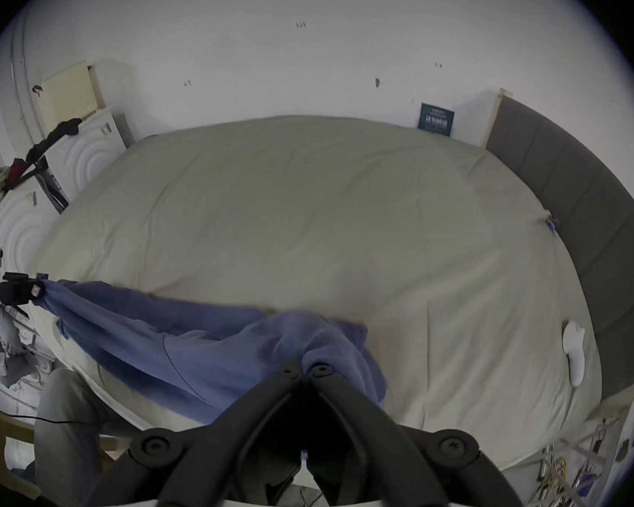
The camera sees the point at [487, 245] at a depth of 0.350 m.
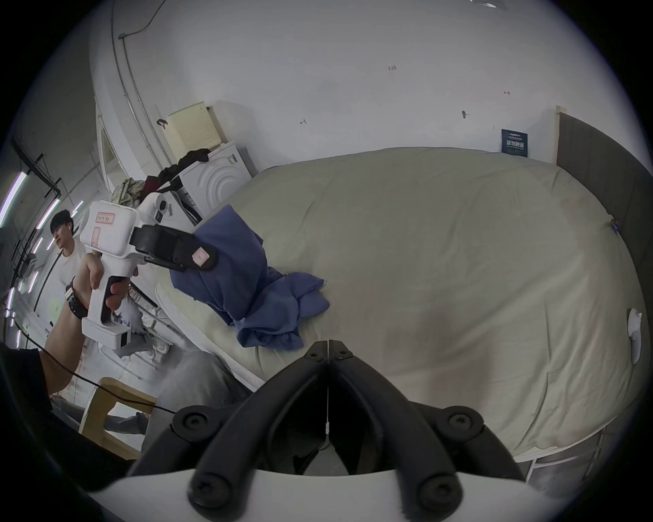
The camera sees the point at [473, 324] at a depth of 0.229 m.
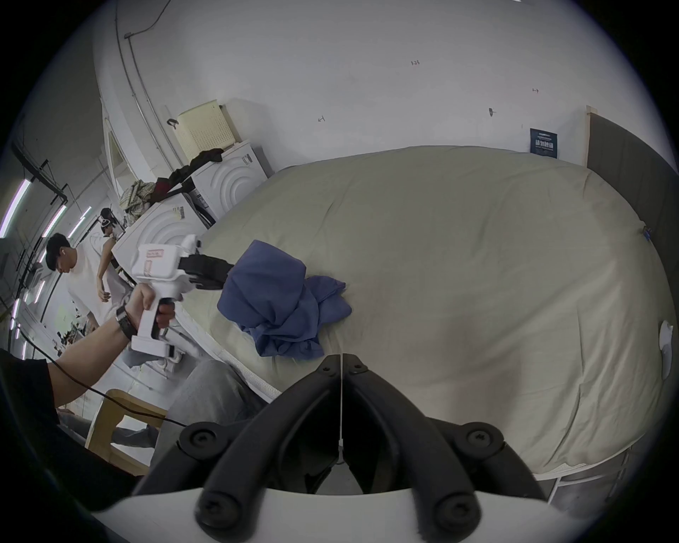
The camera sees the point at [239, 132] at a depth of 1.319 m.
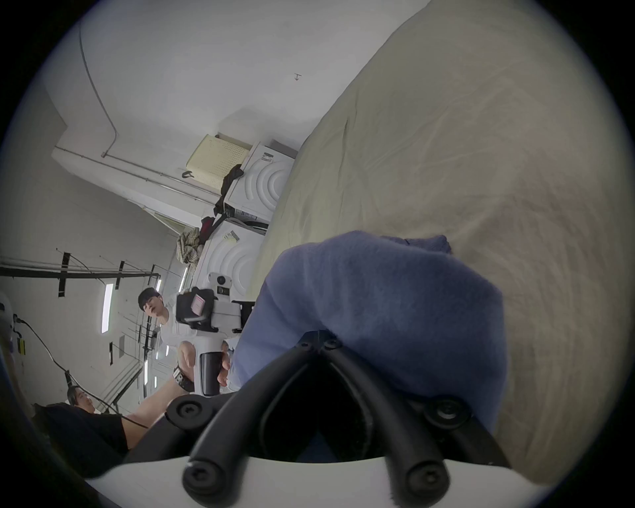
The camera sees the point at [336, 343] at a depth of 0.092 m.
